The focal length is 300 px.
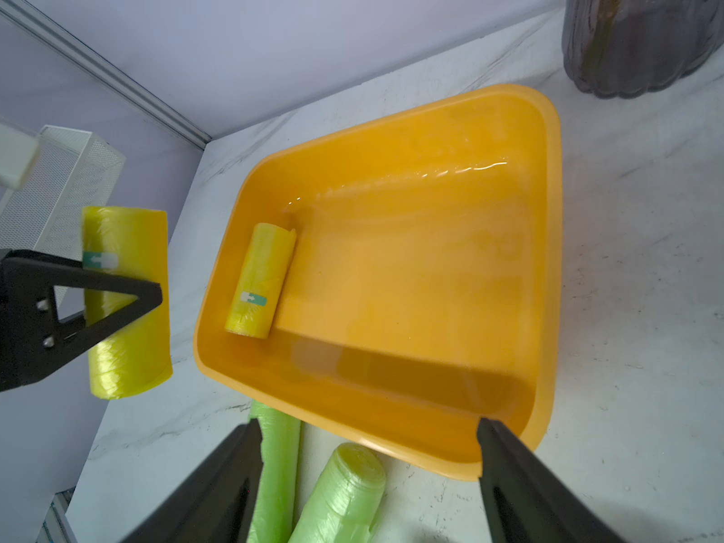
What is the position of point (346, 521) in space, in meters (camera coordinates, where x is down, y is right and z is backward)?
(0.163, -0.011, -0.217)

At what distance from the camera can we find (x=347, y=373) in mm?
303

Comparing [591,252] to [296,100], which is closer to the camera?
[591,252]

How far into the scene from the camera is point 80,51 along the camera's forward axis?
53.7 cm

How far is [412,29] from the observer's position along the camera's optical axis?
39.0 centimetres

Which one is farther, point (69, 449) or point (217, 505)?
point (69, 449)

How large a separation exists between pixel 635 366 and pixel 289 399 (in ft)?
0.804

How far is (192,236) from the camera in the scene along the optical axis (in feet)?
1.959

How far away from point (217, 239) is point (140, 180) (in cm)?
26.5

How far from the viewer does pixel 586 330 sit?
210 millimetres

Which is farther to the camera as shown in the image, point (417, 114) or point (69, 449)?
point (69, 449)

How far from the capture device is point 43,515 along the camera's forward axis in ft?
1.869

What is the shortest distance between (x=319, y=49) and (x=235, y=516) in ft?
1.705

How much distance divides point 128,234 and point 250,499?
0.210 metres

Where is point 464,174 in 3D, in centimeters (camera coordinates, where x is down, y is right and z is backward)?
(-8.9, 10.1, -29.6)

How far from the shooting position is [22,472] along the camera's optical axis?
0.545 meters

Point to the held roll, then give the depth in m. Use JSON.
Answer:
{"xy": [128, 338], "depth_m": 0.228}

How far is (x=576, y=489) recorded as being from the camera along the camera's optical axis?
18.9 centimetres
